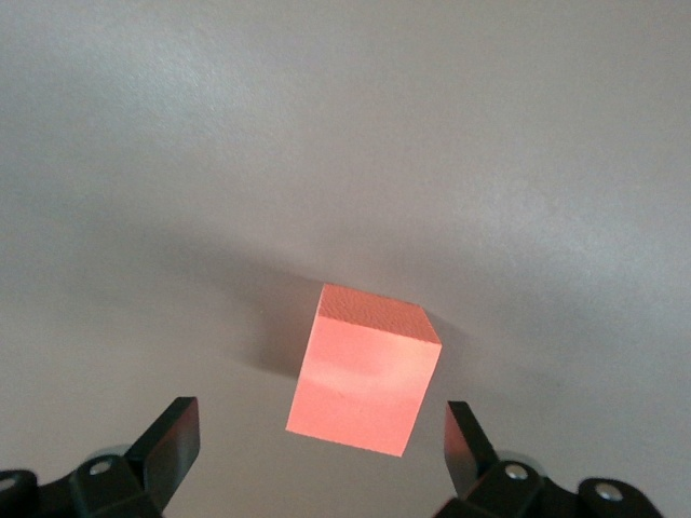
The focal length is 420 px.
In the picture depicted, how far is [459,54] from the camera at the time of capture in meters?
0.22

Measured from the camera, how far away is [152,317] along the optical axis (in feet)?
0.83

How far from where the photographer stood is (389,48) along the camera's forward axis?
0.727ft

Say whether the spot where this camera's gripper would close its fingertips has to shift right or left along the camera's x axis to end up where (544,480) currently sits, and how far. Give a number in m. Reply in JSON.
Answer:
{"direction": "right", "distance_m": 0.059}

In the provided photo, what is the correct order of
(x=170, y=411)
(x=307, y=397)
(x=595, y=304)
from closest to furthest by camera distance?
(x=170, y=411), (x=307, y=397), (x=595, y=304)

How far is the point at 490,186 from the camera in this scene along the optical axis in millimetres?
237

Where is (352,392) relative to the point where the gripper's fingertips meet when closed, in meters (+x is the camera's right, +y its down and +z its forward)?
(0.012, -0.002, 0.033)

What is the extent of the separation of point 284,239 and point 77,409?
174 mm

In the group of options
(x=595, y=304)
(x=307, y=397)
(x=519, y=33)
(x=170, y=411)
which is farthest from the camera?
(x=595, y=304)

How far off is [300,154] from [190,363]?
14.3cm

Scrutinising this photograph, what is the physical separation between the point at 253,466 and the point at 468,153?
23.7 cm

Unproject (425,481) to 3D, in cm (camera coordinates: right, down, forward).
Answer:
(5.1, 14.5, 27.5)

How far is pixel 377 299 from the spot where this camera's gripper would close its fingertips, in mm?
91

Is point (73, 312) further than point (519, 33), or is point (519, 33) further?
point (73, 312)

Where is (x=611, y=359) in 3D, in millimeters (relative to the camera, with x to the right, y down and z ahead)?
(163, 60, 258)

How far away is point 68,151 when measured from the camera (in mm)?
232

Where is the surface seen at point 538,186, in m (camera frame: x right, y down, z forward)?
(0.107, -0.044, 0.236)

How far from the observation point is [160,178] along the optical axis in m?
0.23

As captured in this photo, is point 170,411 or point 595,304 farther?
point 595,304

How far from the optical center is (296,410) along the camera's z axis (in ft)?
0.65

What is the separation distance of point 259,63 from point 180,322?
156 mm

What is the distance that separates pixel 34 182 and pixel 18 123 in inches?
1.27

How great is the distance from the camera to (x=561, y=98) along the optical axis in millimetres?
227

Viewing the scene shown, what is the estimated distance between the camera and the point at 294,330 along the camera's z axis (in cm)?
25.4

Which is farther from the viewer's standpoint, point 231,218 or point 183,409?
point 231,218

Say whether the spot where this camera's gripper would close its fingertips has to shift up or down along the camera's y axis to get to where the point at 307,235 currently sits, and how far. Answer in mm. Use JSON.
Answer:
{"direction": "up", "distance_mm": 78}

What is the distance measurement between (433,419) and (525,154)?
0.17 m
